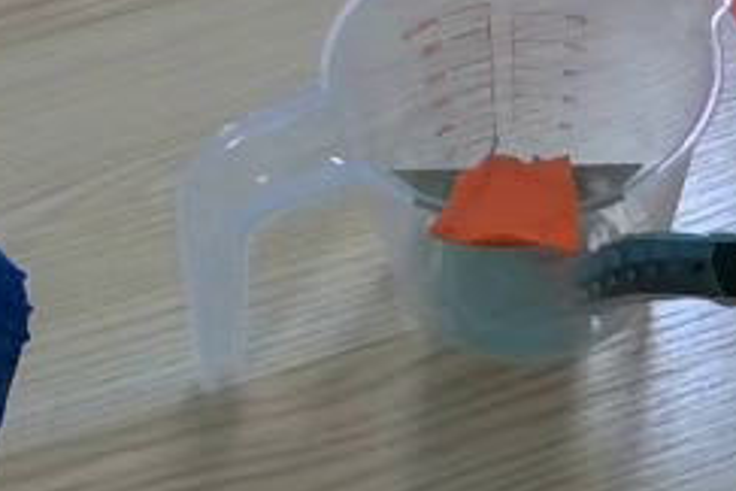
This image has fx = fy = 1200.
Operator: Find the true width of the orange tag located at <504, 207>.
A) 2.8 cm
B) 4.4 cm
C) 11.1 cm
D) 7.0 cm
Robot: A
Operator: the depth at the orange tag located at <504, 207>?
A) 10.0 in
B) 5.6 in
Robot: A
